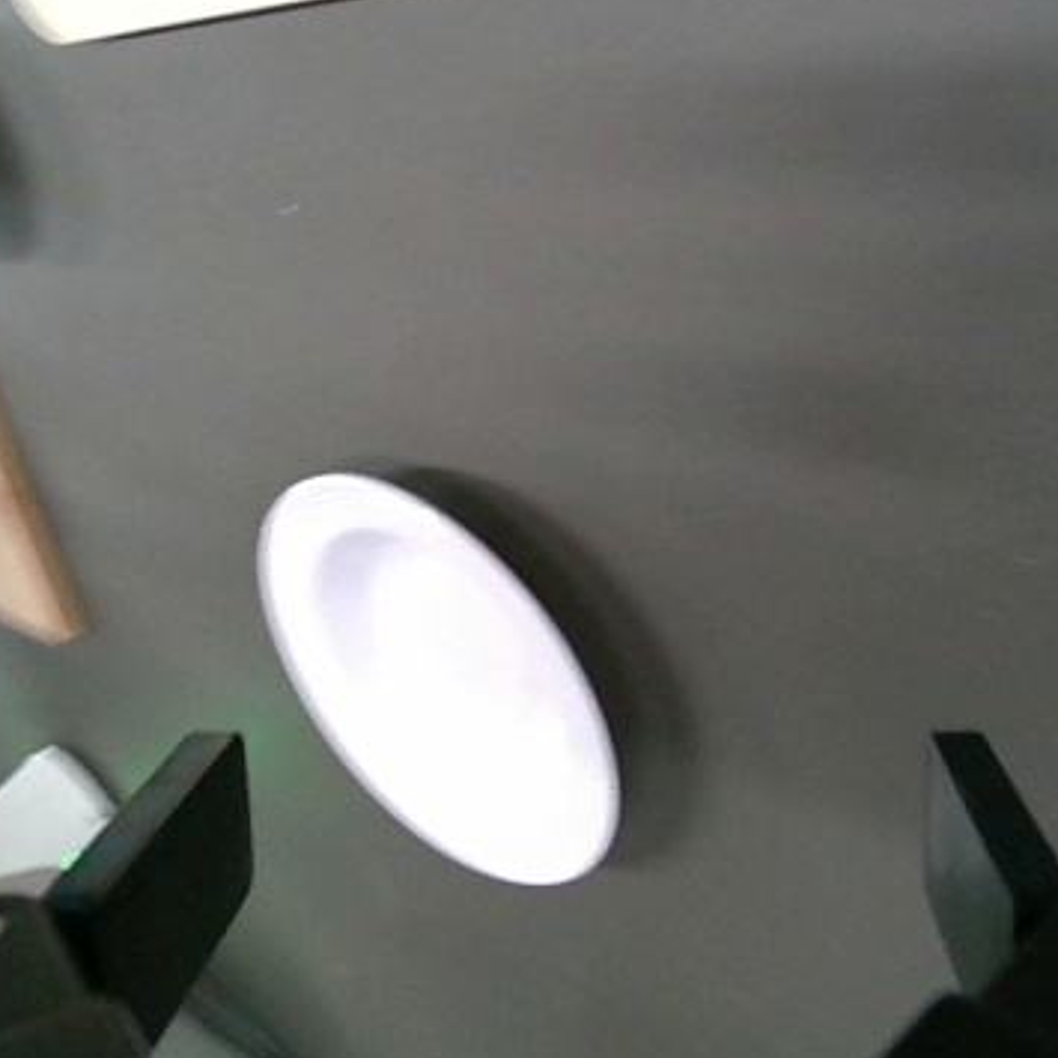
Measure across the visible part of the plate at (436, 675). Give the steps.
Real size ≈ 21.6 cm
Edge pixels: (300, 485), (578, 875)
Apparent size = √((578 - 300)² + (875 - 485)²) = 479 px
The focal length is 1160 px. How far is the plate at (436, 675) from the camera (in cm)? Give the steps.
Distance = focal length · real size / apparent size = 1160 · 21.6 / 479 = 52.3 cm
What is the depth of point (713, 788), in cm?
49.3
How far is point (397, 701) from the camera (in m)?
0.591
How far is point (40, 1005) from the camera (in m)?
0.096
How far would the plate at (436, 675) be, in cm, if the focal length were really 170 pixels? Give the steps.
Distance = focal length · real size / apparent size = 170 · 21.6 / 479 = 7.7 cm
